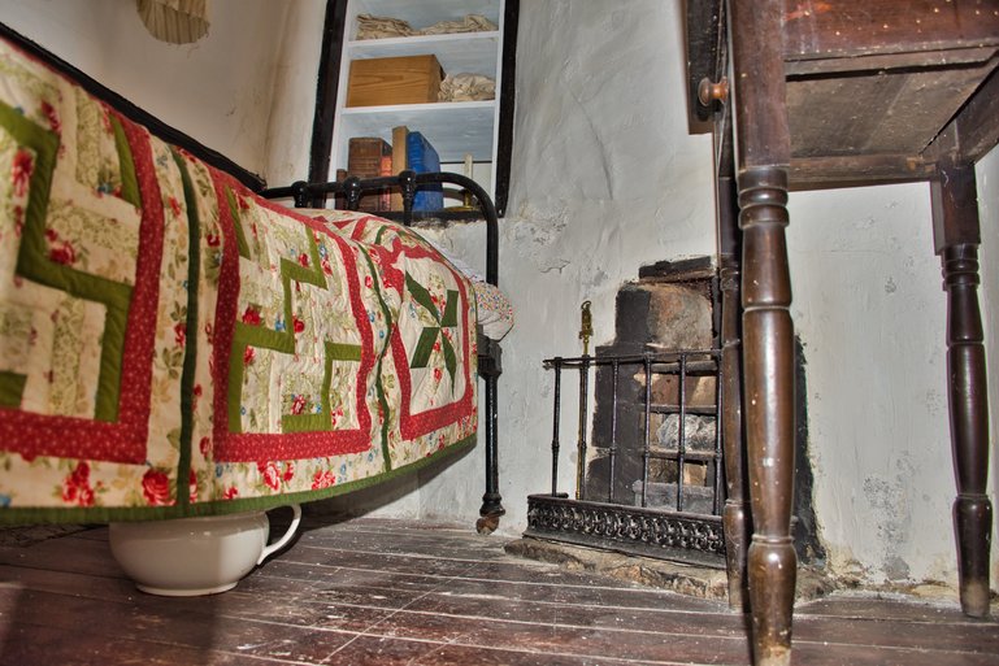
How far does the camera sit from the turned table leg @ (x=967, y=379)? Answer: About 119.6 cm.
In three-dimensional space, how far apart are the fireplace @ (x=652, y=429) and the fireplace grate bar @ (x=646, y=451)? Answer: About 17.3 cm.
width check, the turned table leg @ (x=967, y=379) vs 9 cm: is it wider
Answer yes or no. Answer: No.
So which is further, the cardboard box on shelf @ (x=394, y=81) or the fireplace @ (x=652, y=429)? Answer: The cardboard box on shelf.
